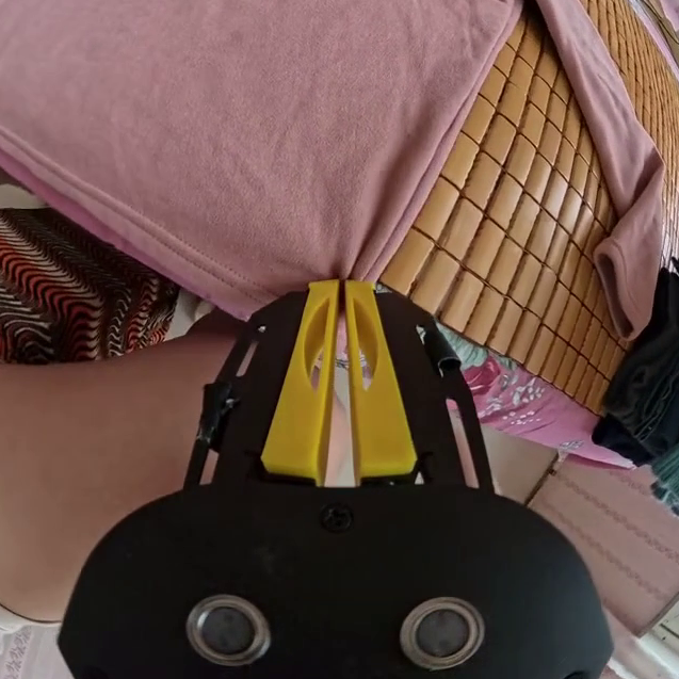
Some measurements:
**Question:** What's the depth to the spot at pixel (369, 138) (millimetres)?
**Answer:** 138 mm, roughly.

**Question:** Need depth of the spot at pixel (224, 205) from the camera. Give it in millimetres.
**Answer:** The spot at pixel (224, 205) sits about 132 mm away.

**Question:** what is distance of the spot at pixel (161, 249) to the camera
Give it in millimetres.
**Answer:** The camera is 137 mm from the spot at pixel (161, 249).

